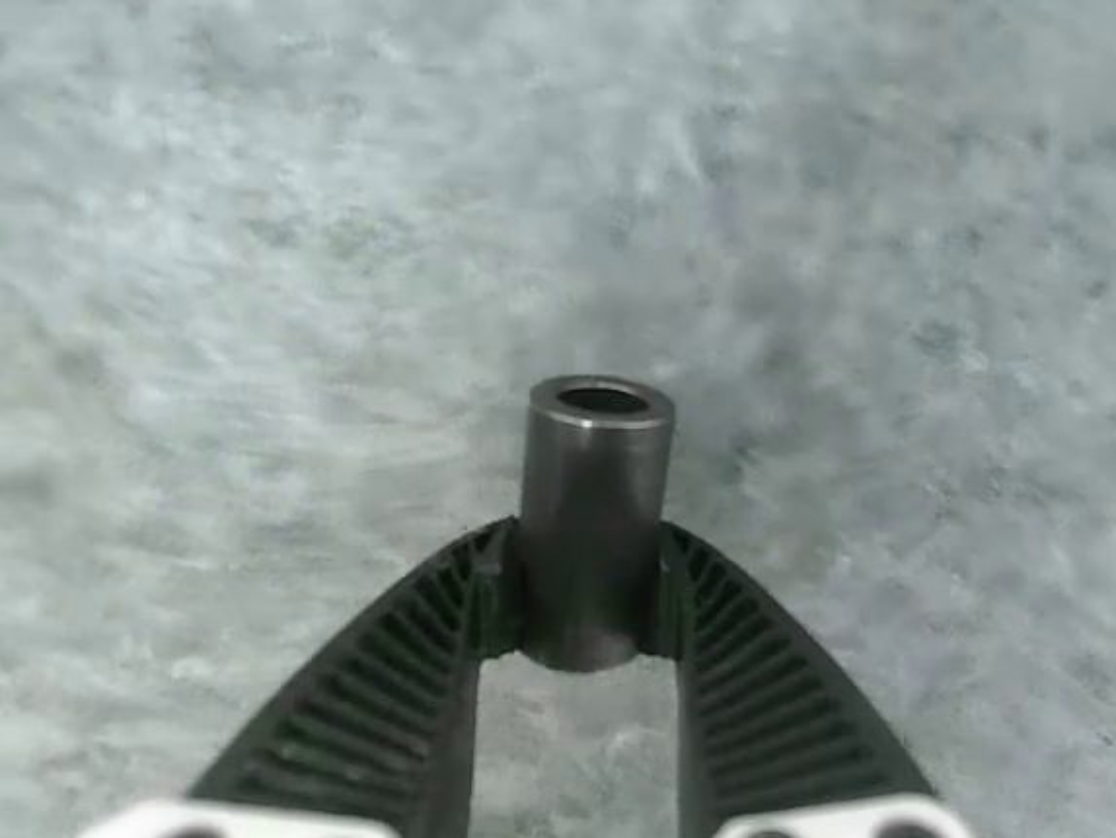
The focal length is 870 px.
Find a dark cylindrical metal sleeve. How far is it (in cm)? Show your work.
Position in the image: (598, 429)
Endpoints: (576, 672), (605, 377)
Size in the image = √((605 − 576)² + (672 − 377)²) = 296 px
Actual size ≈ 4.0 cm
Distance = focal length × actual size / size in the image = 870 × 4.0 / 296 = 11.8 cm
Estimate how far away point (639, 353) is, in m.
0.14
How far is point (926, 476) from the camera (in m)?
0.14
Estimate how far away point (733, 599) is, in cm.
11.2
